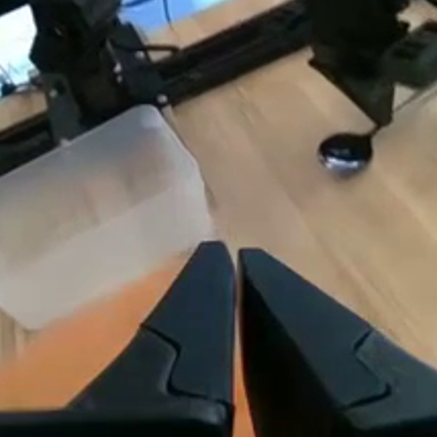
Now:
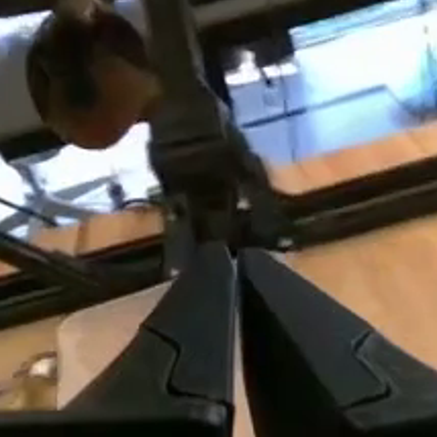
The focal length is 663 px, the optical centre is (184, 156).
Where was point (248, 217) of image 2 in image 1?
[124, 82]
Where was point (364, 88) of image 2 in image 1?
out of view
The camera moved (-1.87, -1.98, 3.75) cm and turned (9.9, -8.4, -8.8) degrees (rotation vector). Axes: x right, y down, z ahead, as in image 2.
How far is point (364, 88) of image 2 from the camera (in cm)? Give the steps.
Match in image 1: out of view, so can't triangulate
Depth ≈ 307.1 cm
